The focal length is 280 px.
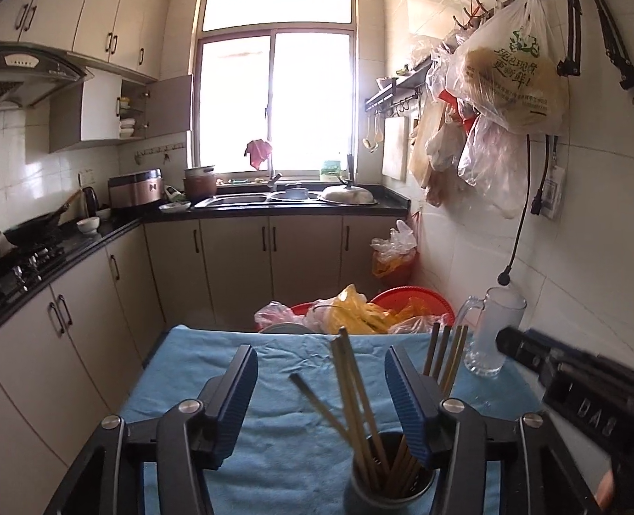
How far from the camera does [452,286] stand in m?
0.951

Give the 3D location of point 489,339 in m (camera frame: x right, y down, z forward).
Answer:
(0.304, 0.140, 0.415)

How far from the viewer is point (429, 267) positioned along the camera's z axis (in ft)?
3.797

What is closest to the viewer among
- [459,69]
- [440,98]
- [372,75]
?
[459,69]

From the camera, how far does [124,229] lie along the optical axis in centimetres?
117.8

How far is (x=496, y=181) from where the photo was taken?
573mm

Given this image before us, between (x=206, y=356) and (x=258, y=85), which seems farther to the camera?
(x=258, y=85)

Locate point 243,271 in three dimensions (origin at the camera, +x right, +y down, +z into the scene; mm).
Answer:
(-402, 71, 1504)

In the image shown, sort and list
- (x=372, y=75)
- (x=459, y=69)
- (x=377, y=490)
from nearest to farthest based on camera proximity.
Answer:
(x=377, y=490) → (x=459, y=69) → (x=372, y=75)

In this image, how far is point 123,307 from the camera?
3.800 ft

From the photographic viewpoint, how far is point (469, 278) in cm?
83.2

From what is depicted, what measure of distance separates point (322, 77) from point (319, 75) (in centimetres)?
2.5

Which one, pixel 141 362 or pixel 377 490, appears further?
pixel 141 362

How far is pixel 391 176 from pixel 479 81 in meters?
1.177

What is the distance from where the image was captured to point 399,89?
1153 millimetres

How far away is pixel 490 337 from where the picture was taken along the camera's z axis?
0.413 m

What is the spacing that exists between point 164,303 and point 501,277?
173.7 centimetres

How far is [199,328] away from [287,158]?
1.304 metres

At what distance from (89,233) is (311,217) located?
1.163 meters

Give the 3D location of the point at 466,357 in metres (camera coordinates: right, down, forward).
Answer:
(0.291, 0.191, 0.470)

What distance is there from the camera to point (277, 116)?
1822 millimetres

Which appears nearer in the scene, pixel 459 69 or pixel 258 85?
pixel 459 69

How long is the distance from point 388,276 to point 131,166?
196.4 cm
